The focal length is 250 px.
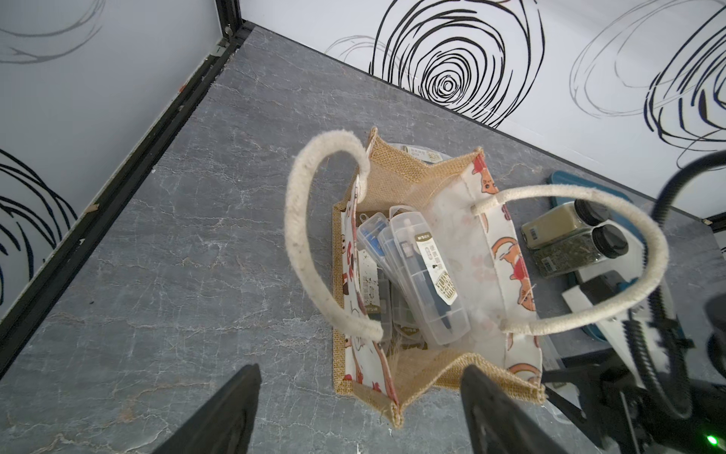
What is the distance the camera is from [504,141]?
1.727 feet

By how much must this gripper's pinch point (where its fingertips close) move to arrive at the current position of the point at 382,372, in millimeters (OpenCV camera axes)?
(14, 40, 76)

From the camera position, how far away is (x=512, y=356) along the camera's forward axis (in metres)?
0.216

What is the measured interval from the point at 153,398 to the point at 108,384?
41 millimetres

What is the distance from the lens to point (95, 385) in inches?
9.08

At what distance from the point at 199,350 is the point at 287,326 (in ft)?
0.288

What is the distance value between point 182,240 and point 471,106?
57.3 cm

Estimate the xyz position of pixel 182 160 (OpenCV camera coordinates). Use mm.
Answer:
(-233, -84, 332)

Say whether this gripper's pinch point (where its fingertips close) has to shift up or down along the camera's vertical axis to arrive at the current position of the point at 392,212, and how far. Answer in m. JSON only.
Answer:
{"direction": "up", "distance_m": 0.069}

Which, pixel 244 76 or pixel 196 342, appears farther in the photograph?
pixel 244 76

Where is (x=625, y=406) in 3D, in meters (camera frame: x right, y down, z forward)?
(0.223, 0.139, 0.213)

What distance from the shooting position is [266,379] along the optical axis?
0.874ft

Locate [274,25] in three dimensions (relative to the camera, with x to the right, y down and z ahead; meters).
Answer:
(-0.167, -0.370, 0.492)

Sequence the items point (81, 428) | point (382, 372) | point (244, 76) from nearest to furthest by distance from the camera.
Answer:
1. point (382, 372)
2. point (81, 428)
3. point (244, 76)

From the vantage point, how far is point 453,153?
18.60 inches

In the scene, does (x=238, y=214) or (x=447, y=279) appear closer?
(x=447, y=279)

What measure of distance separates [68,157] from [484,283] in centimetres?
48.1

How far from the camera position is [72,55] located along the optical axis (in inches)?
10.38

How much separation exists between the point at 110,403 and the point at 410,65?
62.3 centimetres

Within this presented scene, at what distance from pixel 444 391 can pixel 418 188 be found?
23.2 centimetres

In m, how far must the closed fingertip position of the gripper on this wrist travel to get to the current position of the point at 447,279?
0.185

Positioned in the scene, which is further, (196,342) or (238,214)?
(238,214)

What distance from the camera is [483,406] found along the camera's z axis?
0.078 meters

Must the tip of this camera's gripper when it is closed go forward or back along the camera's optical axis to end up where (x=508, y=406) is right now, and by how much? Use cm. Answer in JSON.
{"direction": "back", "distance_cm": 2.5}

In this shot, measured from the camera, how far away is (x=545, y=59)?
45.3 cm

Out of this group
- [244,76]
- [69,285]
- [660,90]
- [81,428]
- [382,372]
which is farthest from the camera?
[660,90]

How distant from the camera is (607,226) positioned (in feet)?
1.121
